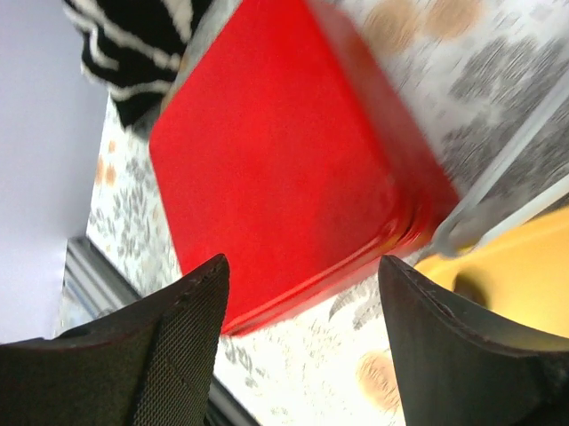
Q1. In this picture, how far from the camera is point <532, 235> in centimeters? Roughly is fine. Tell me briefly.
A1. 19 cm.

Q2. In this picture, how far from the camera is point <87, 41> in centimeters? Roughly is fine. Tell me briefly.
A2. 36 cm.

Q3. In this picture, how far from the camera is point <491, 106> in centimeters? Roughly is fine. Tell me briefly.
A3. 21 cm.

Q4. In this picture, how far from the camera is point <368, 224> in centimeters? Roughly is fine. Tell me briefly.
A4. 18 cm.

